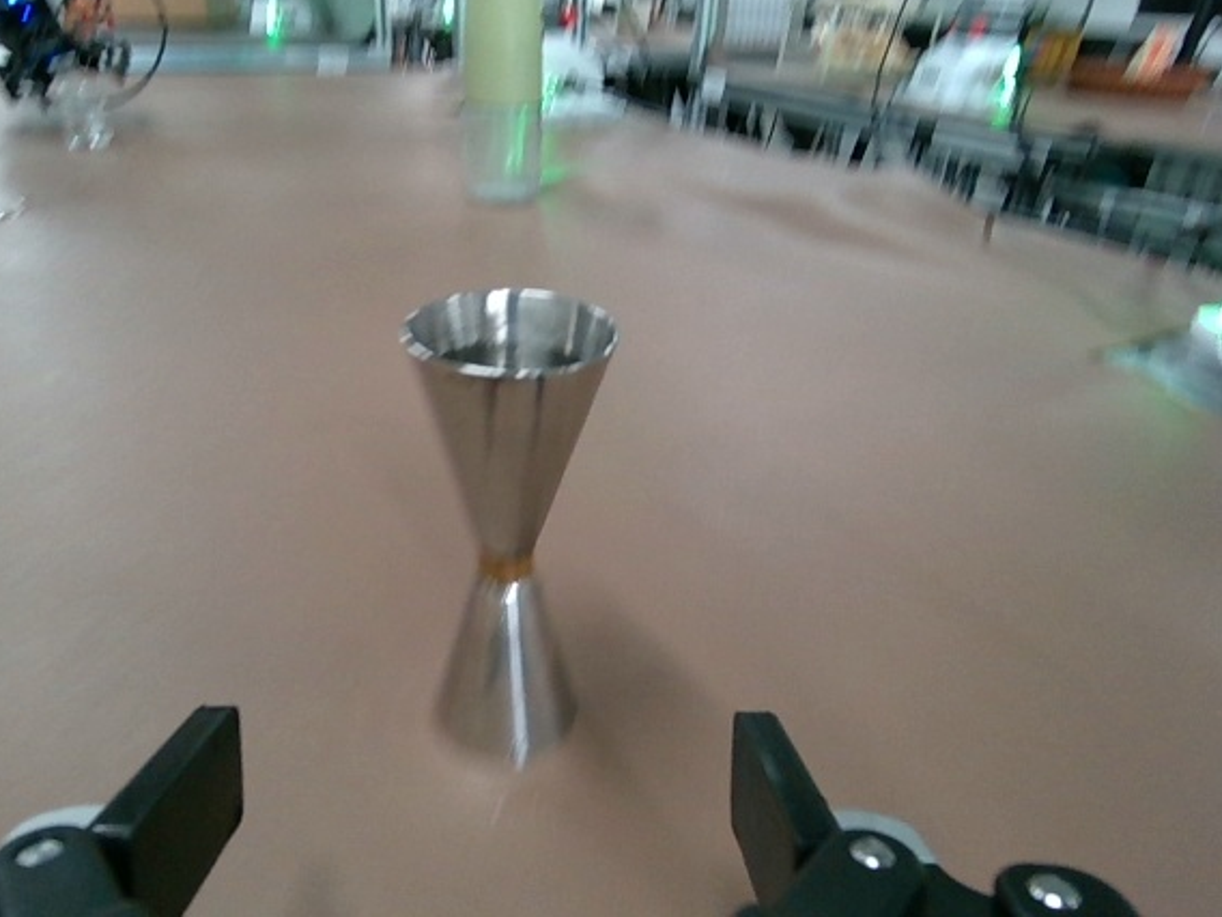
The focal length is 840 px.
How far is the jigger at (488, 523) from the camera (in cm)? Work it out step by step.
True span ≈ 12.3 cm
Opposite edges: (464, 744), (515, 288)
Span in pixels = √((515 - 464)² + (744 - 288)²) = 459 px
Distance from the camera = focal length × true span / span in pixels = 840 × 12.3 / 459 = 22.5 cm
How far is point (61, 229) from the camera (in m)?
0.65
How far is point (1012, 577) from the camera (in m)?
0.29
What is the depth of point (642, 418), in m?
0.39
